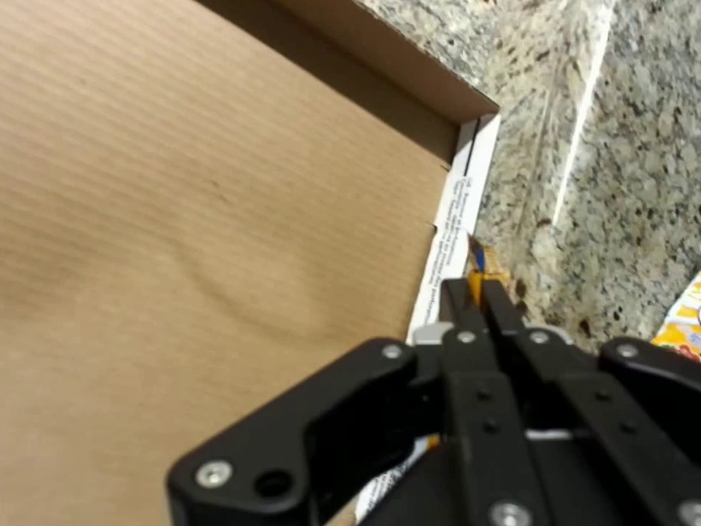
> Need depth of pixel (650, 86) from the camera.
32.7 centimeters
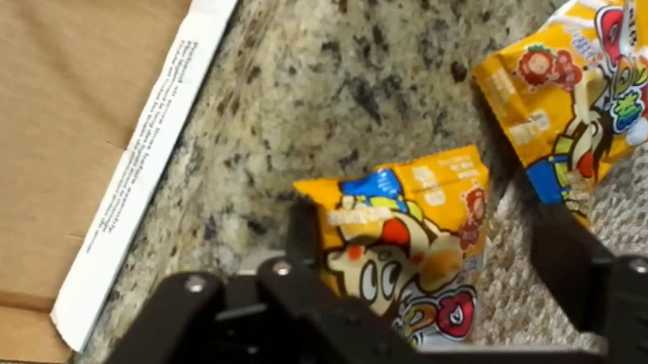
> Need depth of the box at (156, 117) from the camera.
23.1 centimeters
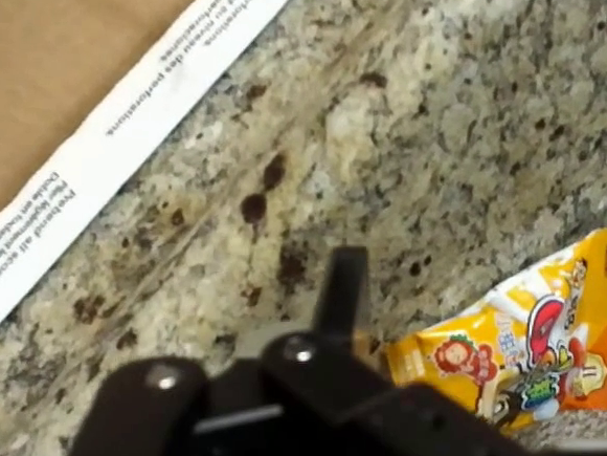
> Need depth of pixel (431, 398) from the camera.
9.6 centimeters
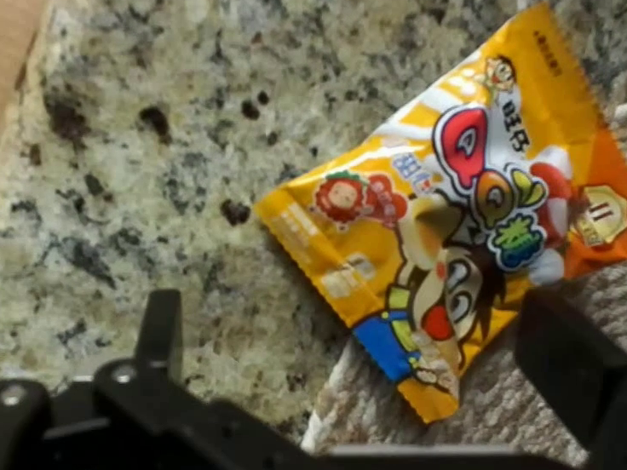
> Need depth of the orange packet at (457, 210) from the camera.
19.4 centimeters
